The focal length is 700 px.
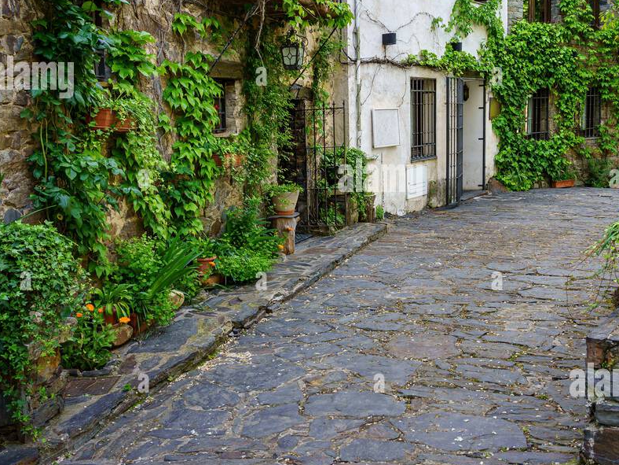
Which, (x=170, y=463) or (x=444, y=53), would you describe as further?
(x=444, y=53)

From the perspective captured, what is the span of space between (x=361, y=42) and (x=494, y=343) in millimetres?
5938

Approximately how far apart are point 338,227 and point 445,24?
4892 millimetres

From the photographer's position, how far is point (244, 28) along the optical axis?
767cm

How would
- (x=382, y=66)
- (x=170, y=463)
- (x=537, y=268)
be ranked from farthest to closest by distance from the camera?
(x=382, y=66), (x=537, y=268), (x=170, y=463)

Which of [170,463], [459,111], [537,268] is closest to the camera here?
[170,463]

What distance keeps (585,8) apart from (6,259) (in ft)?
49.3

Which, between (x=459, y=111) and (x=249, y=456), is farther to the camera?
(x=459, y=111)

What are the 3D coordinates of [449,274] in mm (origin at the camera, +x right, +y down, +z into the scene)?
(1482, 448, 7310)

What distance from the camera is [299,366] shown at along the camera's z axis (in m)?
4.96

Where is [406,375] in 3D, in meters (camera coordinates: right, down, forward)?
(0.65, 0.95, 4.67)

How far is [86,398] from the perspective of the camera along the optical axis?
171 inches

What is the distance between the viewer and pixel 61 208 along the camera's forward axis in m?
4.81

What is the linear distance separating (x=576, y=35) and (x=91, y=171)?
13.6 metres

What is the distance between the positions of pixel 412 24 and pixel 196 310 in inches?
275

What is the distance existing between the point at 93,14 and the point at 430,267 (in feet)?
14.0

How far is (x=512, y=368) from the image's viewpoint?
4692 mm

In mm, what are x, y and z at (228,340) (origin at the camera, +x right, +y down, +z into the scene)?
(-624, 837, 5589)

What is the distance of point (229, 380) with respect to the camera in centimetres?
481

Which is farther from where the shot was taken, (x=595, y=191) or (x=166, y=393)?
(x=595, y=191)

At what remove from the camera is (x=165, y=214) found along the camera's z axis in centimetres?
626

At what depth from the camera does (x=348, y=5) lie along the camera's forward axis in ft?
30.6

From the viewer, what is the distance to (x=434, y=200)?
12181 millimetres
